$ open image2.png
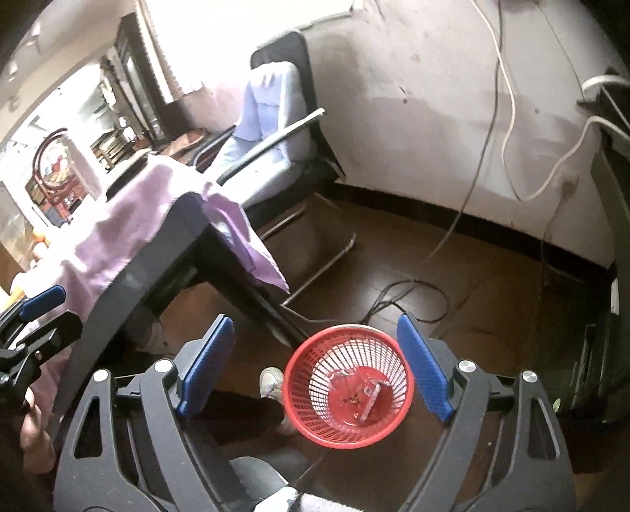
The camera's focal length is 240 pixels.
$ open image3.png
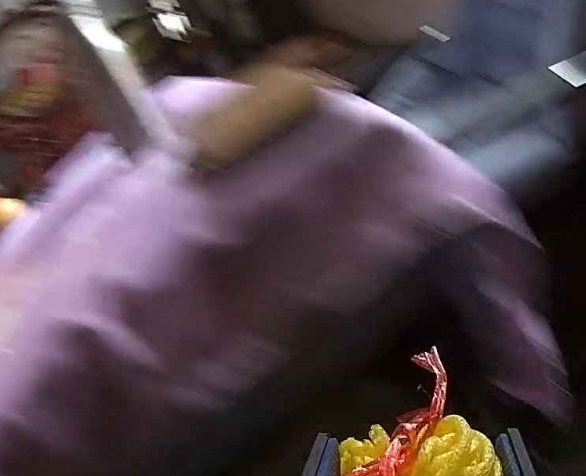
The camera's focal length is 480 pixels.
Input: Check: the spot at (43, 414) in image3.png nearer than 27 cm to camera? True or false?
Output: true
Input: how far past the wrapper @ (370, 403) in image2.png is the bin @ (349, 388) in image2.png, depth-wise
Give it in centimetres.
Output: approximately 6.2 cm
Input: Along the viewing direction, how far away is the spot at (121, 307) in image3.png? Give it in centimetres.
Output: approximately 22.7 cm
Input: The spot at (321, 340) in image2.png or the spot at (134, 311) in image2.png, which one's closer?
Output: the spot at (134, 311) in image2.png
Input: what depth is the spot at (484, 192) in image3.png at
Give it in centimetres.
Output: approximately 22.8 cm
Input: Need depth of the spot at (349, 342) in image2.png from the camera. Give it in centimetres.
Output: approximately 41.9 cm
